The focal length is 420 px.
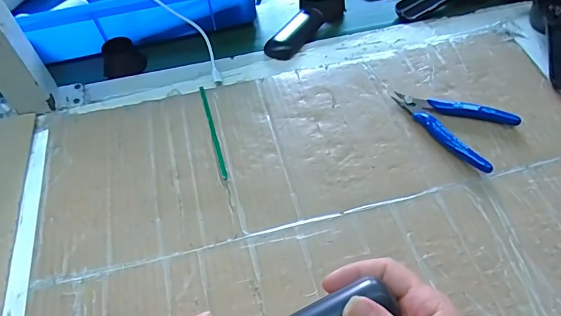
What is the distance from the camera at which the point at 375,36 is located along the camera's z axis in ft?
1.761

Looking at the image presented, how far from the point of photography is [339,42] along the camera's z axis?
0.536 metres

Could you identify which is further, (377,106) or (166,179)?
(377,106)

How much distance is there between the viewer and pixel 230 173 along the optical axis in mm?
419

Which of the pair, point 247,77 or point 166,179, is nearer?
point 166,179

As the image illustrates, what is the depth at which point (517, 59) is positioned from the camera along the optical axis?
0.495 meters

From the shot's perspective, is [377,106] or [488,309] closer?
[488,309]

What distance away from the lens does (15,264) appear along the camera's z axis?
14.72 inches

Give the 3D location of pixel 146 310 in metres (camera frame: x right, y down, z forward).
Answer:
(-0.109, 0.124, 0.346)

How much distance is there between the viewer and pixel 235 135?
17.55 inches

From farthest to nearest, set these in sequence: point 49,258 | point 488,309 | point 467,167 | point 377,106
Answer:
point 377,106, point 467,167, point 49,258, point 488,309

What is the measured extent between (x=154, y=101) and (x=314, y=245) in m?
0.249

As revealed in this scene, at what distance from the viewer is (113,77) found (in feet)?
1.736

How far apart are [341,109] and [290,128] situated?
0.201ft

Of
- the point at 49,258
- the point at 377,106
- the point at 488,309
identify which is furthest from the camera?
the point at 377,106

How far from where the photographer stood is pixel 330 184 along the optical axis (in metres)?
0.406

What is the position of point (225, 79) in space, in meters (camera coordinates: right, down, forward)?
(-0.065, -0.092, 0.500)

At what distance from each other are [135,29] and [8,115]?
0.176 meters

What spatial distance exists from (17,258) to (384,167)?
34.7cm

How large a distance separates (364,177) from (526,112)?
0.193m

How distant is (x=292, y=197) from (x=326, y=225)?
0.140 feet

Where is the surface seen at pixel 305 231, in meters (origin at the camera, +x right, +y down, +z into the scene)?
(0.023, 0.065, 0.380)

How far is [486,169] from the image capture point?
0.401 meters
